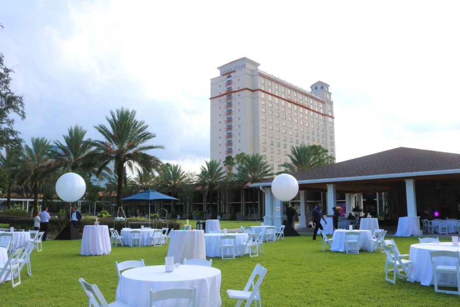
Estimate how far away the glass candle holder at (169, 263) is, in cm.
519.1
